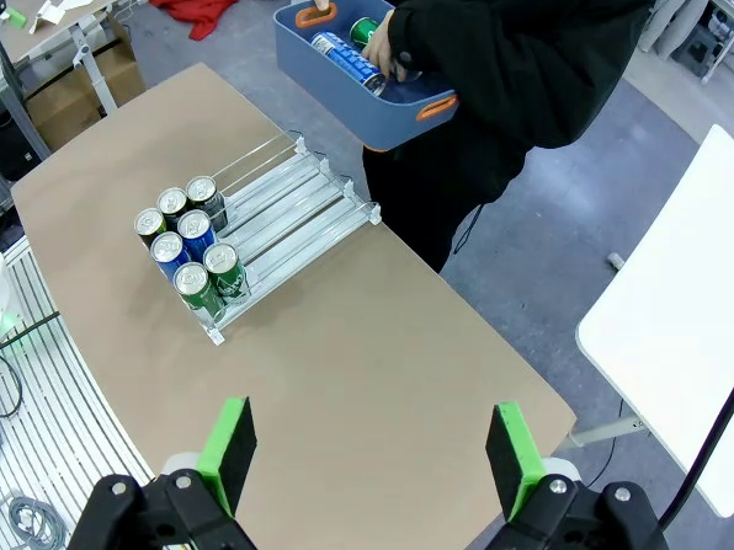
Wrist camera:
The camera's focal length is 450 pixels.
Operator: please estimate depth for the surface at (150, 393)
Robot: It's 26.0 inches away.
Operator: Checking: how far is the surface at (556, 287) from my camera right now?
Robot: 71.9 inches from the camera.
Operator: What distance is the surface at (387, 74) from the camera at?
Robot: Somewhere near 25.1 inches.
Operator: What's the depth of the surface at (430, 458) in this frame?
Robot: About 25.6 inches.
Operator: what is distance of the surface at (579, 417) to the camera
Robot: 62.7 inches, roughly.
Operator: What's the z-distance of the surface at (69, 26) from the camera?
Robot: Depth: 48.6 inches.
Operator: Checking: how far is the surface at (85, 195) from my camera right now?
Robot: It's 32.2 inches away.
